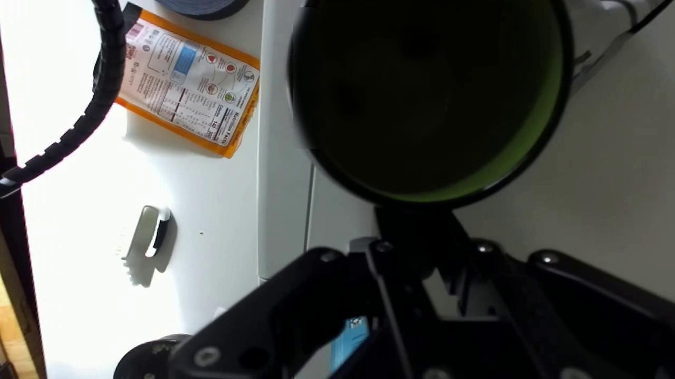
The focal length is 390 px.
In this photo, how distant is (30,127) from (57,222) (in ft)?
0.471

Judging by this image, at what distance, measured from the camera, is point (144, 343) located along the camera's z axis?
0.592m

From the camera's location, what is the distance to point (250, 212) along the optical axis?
0.591 meters

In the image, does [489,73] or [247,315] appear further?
[489,73]

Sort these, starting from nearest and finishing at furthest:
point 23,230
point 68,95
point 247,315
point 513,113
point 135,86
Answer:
1. point 247,315
2. point 513,113
3. point 135,86
4. point 68,95
5. point 23,230

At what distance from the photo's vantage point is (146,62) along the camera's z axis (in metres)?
0.490

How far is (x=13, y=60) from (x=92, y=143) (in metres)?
0.142

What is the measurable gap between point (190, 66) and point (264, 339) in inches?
19.70

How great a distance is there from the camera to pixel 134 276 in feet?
2.011

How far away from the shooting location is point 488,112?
178 mm

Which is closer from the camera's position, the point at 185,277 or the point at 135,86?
the point at 135,86

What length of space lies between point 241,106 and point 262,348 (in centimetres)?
50.1

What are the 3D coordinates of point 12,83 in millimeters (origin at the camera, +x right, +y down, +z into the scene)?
(-449, -147, 532)

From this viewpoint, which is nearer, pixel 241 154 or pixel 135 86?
pixel 135 86

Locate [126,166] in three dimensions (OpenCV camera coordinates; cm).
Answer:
(-31.2, -3.6, 56.6)

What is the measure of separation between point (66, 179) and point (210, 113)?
0.793ft

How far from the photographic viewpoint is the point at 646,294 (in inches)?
4.06

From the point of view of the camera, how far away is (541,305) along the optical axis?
0.302 ft

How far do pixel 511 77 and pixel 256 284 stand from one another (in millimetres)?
541

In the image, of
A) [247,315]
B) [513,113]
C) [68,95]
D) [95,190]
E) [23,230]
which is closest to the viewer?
[247,315]

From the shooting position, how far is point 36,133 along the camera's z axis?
1.805 feet

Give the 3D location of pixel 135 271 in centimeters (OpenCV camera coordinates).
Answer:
(-32.3, 12.7, 61.1)

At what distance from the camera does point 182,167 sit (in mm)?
569
